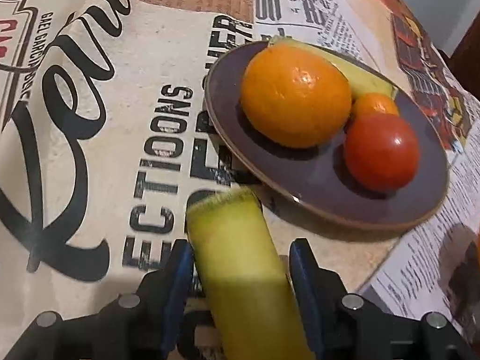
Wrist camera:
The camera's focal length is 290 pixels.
Does the orange at pixel x=296, y=99 measure wider than 3 cm across? Reply YES or NO.

YES.

Distance of the orange at pixel x=296, y=99 from the lens, in centimeters? Roughly is fine.

14

